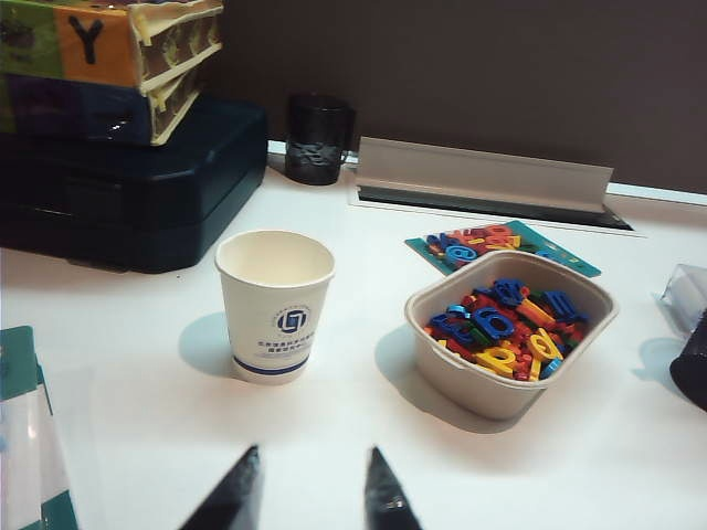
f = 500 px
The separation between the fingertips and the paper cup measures 8 inches.
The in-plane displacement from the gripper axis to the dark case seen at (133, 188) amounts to 7 inches to the left and 2 inches down.
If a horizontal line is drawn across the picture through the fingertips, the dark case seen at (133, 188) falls above it.
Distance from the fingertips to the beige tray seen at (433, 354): 10 inches.
